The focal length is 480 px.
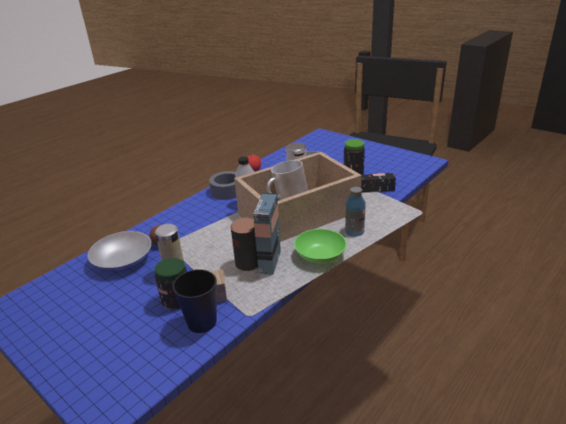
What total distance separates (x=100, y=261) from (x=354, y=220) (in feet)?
2.23

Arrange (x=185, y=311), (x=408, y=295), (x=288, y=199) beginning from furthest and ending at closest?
(x=408, y=295)
(x=288, y=199)
(x=185, y=311)

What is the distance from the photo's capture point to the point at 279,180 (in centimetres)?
134.3

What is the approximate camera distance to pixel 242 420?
5.297 feet

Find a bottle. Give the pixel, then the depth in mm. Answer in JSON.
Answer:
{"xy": [355, 213], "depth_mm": 1262}

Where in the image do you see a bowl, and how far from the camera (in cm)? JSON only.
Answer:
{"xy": [119, 251], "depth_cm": 129.1}

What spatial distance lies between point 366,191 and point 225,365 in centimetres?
87.0

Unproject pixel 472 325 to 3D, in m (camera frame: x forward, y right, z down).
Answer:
(1.942, 0.761, 0.456)

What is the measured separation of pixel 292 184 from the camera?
1.34 metres

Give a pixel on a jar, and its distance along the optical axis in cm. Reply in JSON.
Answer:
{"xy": [355, 155], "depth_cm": 153.6}

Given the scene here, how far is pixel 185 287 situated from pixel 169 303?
7.5 cm

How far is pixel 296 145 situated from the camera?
1542 mm

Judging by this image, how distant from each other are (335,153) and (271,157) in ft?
0.77

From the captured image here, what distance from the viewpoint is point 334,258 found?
3.839 ft

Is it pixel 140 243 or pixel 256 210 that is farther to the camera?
pixel 140 243

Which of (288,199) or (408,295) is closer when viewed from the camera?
(288,199)

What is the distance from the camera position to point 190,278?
40.63 inches

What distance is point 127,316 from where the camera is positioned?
107.6 cm

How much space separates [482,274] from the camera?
220.9 cm

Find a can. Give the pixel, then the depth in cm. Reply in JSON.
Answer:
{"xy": [169, 242], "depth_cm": 112.6}

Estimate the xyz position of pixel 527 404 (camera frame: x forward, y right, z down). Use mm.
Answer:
(1627, 819, 644)
